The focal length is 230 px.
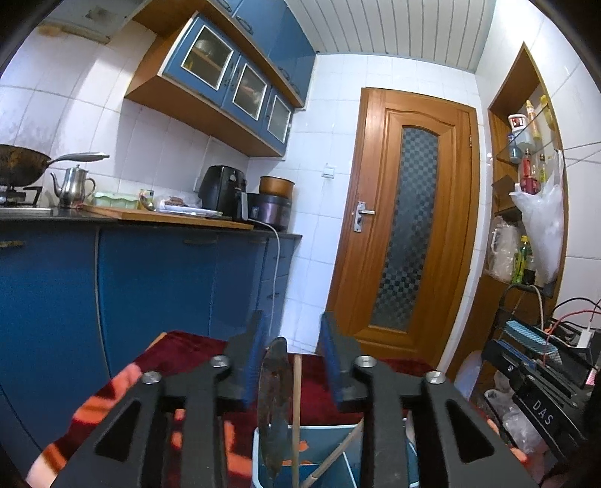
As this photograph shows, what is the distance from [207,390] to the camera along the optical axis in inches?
2.41

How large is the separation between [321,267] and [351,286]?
25.1cm

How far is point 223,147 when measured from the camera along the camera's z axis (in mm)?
1364

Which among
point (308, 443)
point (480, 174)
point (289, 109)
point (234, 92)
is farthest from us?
point (289, 109)

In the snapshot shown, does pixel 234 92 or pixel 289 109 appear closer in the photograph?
pixel 234 92

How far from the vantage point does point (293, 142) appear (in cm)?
153.2

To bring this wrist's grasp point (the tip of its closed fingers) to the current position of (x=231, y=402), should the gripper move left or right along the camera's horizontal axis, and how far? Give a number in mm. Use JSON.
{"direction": "left", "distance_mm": 21}

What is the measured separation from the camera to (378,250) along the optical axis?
130.5cm

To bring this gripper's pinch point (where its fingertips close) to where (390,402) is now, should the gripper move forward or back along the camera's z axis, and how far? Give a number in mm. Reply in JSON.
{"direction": "back", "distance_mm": 74}

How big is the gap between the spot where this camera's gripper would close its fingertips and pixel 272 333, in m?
1.491

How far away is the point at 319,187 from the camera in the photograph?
148.5 centimetres

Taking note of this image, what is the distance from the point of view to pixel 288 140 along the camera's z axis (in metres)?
1.542

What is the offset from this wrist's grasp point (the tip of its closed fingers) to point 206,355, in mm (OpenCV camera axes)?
(-149, 130, 213)

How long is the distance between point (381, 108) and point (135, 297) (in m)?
1.645

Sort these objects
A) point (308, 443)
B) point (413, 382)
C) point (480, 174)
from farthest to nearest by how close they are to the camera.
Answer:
point (480, 174) > point (308, 443) > point (413, 382)

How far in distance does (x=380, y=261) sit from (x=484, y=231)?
722 mm

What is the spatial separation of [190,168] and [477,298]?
1808 mm

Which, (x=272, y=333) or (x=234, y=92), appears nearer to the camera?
(x=234, y=92)

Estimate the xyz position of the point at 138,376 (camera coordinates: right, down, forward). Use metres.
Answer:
(-0.216, 0.165, 0.235)

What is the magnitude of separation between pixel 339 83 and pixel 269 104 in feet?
2.070

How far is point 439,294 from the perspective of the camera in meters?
1.215

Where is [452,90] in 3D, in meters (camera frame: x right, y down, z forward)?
(1.144, -1.213, 1.063)

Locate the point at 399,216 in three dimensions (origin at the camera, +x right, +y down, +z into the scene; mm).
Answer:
(618, -240, 1265)

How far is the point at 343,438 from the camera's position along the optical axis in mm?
133

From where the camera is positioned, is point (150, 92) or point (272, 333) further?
point (272, 333)

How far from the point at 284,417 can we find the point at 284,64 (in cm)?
161.7

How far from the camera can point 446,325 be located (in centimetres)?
119.8
